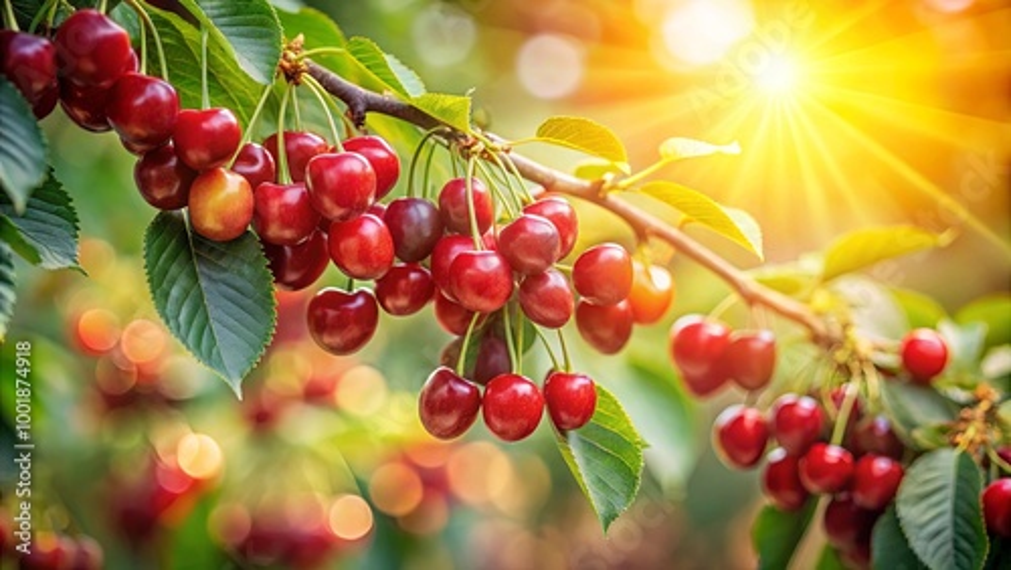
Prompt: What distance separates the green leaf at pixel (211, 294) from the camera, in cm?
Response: 50.1 centimetres

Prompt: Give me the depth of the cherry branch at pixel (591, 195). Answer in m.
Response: 0.594 metres

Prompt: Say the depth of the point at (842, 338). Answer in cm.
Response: 69.1 centimetres

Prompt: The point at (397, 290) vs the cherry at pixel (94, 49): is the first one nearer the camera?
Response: no

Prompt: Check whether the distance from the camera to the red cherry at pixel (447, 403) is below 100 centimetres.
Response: yes

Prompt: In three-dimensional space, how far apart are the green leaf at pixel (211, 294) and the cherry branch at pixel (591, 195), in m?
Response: 0.157 metres

